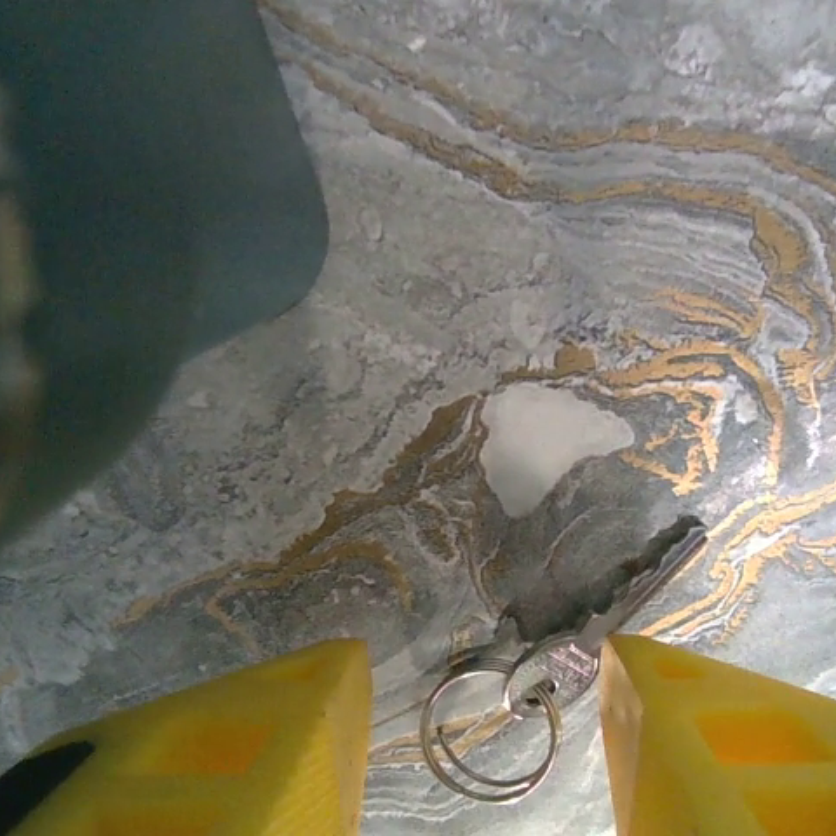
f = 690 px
**The small silver metal key located at column 631, row 594 right of hand?**
yes

**Toward which side of the picture must the dark blue painted tin located at column 84, row 262 be pushed to come into line with the gripper?**
right

**Up or down in the image: which way must the small silver metal key located at column 631, row 594 move to reach the dark blue painted tin located at column 84, row 262?**
up

